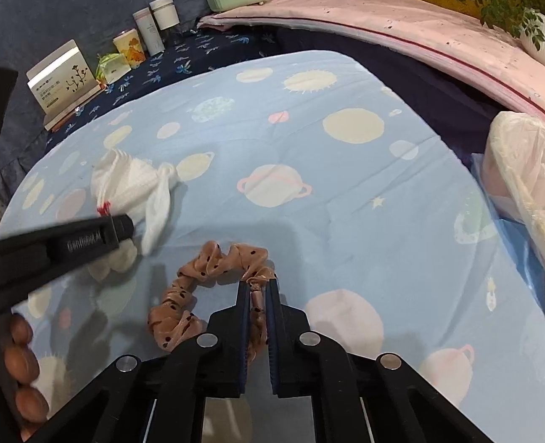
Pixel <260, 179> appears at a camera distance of 19.2 cm.
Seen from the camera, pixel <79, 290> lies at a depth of 16.2 cm.
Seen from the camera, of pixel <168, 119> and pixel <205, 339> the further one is pixel <168, 119>.
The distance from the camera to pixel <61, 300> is 15.9 cm.
